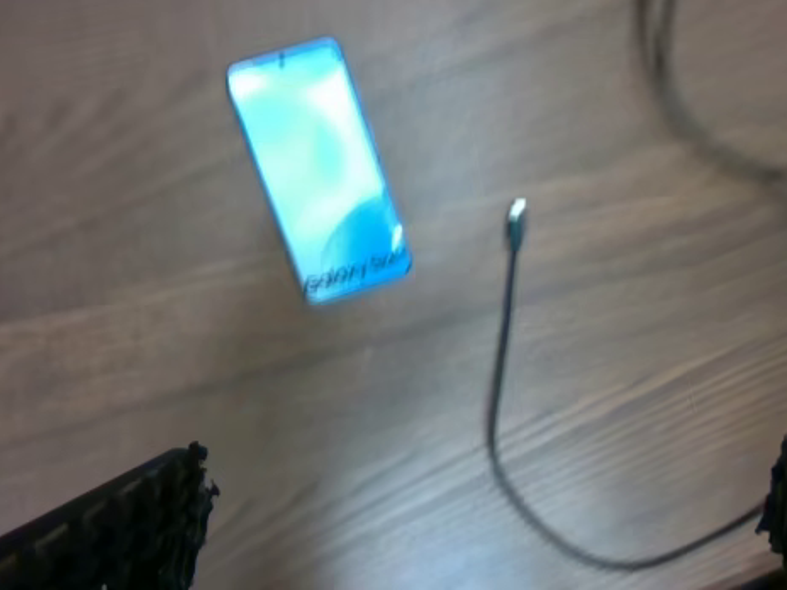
After a 20 cm push forward along its pointing axis, is the end effector still shy of the phone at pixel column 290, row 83? Answer yes or no.
Answer:
yes
I need to point straight at the phone. How much left/right, how much up/down? Round it.
Answer:
11 cm left / 3 cm up
